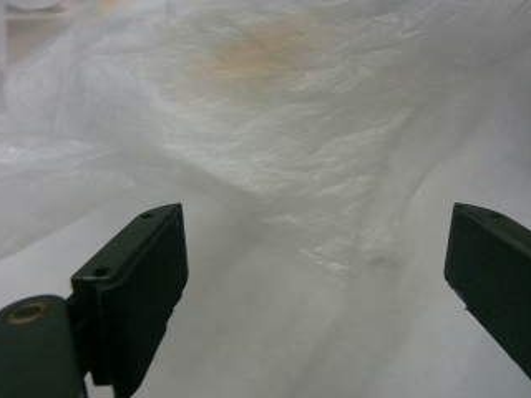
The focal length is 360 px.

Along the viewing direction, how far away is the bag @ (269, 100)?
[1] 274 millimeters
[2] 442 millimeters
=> 1
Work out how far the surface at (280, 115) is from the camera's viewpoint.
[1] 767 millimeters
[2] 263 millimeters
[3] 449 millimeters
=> 2
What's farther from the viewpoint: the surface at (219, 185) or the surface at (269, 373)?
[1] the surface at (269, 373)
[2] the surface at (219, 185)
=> 2
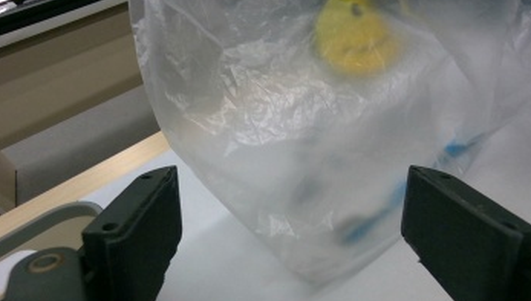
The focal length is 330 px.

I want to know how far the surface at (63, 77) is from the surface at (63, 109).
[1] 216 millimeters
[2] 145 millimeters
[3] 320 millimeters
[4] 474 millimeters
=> 2
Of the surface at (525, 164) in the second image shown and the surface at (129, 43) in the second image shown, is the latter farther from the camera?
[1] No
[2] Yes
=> 2
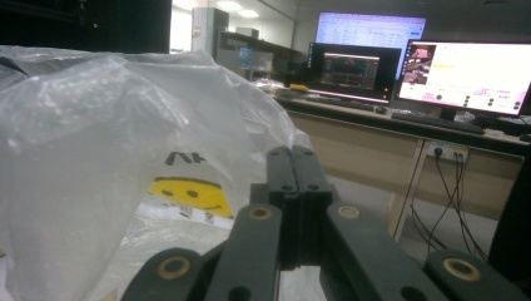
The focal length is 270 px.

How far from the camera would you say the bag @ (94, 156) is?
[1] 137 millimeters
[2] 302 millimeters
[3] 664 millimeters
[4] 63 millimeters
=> 1
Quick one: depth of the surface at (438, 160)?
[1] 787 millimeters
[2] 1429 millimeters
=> 2
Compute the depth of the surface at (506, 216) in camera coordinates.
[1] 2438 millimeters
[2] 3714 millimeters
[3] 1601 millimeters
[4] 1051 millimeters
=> 4
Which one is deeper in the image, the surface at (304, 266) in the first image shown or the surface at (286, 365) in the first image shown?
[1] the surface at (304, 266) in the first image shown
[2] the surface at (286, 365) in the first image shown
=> 1
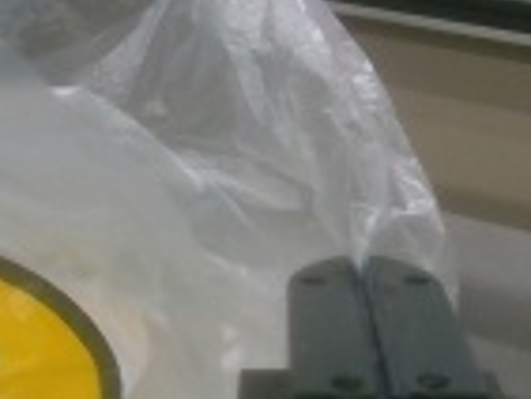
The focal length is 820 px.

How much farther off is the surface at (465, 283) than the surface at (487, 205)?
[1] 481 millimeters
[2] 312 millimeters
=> 1
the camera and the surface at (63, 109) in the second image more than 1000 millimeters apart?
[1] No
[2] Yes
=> 2
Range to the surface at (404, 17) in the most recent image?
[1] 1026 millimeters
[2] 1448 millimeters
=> 2
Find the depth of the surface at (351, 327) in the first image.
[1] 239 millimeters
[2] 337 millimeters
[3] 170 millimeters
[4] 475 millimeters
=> 3
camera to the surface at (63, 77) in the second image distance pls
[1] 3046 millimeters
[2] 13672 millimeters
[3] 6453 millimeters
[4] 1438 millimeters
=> 4
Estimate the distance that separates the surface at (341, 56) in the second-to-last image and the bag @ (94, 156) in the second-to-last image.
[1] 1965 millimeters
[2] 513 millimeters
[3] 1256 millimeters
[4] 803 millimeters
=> 1
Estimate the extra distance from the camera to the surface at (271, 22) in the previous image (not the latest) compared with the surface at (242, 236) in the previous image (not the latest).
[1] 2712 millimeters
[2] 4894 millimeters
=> 2
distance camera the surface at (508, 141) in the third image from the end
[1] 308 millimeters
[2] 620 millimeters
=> 1
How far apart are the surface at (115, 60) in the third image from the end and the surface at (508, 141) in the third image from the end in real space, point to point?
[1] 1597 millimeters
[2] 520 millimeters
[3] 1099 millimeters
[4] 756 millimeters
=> 1
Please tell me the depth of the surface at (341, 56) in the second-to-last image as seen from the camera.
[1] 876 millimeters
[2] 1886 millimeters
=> 2
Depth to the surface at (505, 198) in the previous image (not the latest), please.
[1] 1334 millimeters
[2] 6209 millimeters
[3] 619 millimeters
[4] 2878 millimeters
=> 1
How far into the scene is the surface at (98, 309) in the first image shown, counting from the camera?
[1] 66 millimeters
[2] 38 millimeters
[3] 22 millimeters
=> 1
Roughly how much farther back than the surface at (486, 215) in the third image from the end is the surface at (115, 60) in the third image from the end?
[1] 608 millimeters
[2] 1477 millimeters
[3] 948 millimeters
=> 2
